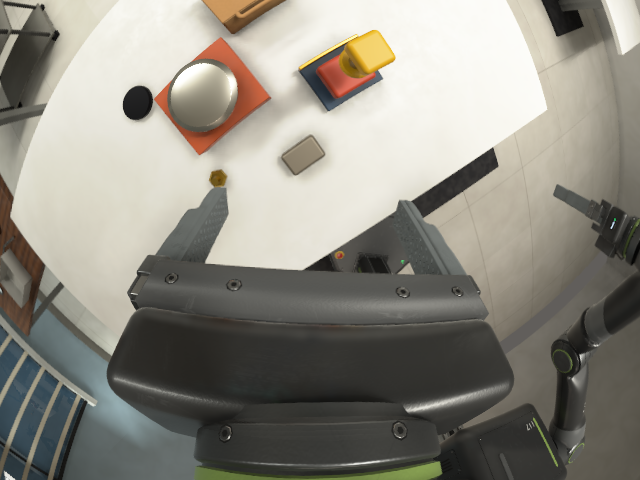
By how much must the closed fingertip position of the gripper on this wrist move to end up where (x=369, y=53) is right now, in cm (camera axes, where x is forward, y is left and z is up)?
(10.9, -7.0, 22.4)

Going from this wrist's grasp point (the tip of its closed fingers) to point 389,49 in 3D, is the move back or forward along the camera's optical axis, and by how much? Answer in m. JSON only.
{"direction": "forward", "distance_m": 0.107}

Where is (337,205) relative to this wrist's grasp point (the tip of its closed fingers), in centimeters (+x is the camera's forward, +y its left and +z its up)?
(49.1, -5.0, 6.7)

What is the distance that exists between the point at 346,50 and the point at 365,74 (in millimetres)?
43

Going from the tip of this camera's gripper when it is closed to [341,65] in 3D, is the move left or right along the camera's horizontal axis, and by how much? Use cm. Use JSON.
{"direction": "right", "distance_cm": 4.0}

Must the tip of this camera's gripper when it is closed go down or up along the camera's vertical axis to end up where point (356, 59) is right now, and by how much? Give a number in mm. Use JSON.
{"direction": "up", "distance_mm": 217}

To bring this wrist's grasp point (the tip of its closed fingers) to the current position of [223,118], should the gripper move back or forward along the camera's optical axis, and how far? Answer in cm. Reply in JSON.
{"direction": "forward", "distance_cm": 27.0}

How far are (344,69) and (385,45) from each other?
101 mm

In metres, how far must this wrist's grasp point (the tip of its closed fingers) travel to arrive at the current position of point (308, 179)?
0.468

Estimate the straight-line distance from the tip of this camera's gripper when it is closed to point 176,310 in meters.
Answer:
0.115

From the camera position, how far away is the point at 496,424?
1.171ft

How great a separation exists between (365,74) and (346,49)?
4.4 cm

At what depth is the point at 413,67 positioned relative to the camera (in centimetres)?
49.1

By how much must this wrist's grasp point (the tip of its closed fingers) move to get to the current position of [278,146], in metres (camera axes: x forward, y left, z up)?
(0.403, 0.092, 0.196)

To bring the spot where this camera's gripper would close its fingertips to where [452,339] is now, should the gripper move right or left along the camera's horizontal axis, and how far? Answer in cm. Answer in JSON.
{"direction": "right", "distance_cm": 4.1}

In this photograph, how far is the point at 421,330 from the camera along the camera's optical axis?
0.204 ft

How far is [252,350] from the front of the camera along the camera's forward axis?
0.175ft

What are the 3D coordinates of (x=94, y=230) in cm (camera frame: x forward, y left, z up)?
(60.1, 73.0, 3.1)

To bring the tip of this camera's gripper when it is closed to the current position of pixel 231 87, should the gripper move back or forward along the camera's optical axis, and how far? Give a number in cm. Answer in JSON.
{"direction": "forward", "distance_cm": 24.0}

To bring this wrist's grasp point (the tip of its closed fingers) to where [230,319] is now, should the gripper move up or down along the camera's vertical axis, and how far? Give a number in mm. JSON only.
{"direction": "down", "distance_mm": 43}
